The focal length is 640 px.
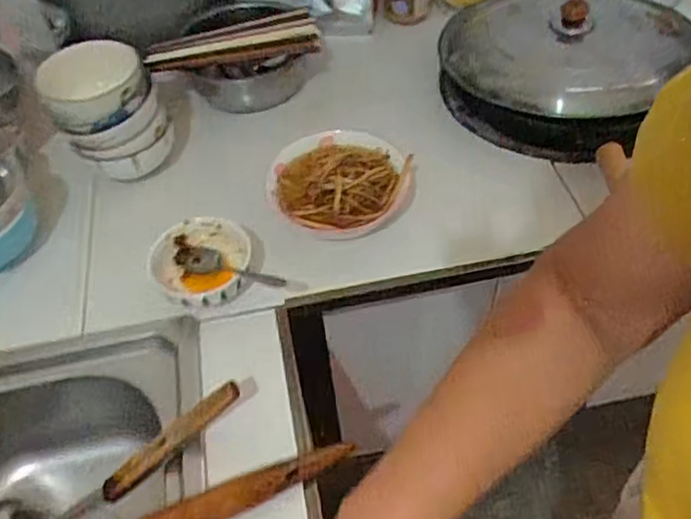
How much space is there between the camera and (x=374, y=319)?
0.930 metres

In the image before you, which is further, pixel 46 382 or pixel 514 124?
pixel 514 124

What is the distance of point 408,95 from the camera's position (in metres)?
1.130

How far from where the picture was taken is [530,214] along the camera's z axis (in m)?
0.839

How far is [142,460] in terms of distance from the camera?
23.95 inches

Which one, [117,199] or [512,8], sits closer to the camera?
[117,199]

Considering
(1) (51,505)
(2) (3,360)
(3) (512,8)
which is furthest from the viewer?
(3) (512,8)

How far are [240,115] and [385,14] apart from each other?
0.287m

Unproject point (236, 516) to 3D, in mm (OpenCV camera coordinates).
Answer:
(-96, 225, 564)

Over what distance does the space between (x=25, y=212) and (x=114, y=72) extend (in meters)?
0.209

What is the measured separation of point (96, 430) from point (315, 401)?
0.261 metres

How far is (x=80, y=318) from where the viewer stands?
2.699ft

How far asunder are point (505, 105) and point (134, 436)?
0.610 meters

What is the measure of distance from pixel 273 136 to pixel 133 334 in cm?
43.6

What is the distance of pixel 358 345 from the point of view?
3.124ft

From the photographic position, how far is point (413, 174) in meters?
0.745

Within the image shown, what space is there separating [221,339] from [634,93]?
61.4 cm

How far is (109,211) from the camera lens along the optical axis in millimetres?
871

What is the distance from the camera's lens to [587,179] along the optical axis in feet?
2.596

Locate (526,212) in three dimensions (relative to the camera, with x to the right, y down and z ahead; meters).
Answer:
(0.235, -0.061, 0.834)

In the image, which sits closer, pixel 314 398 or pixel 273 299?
pixel 273 299

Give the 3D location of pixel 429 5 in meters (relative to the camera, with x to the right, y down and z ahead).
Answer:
(0.137, -0.413, 1.044)

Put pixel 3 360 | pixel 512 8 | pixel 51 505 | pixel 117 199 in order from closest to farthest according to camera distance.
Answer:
pixel 3 360 < pixel 51 505 < pixel 117 199 < pixel 512 8
